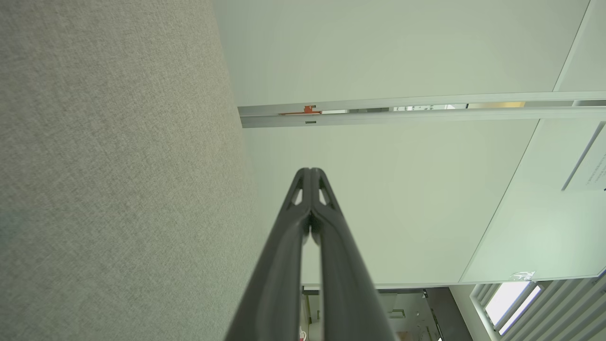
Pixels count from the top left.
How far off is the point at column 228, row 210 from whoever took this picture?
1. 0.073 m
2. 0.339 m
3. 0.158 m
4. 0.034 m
2
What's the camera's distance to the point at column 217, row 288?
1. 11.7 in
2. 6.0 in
1
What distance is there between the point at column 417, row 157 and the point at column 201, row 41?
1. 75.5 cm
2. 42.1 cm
1
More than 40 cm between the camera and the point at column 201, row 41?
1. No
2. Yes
1
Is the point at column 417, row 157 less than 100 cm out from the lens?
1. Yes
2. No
1
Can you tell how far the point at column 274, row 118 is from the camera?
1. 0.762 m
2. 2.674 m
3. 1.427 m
1
